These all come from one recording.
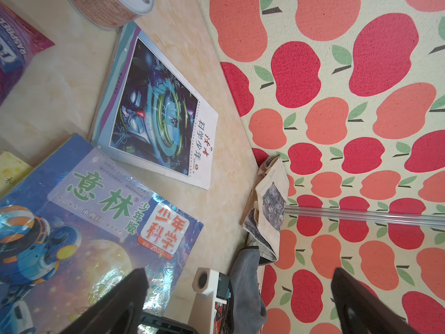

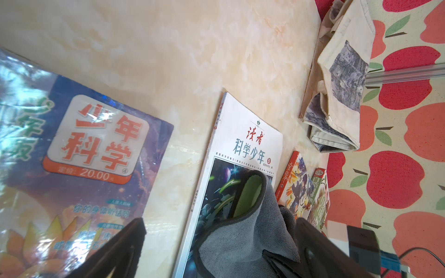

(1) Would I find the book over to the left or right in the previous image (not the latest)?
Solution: Left.
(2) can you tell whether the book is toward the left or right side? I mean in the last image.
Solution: Left.
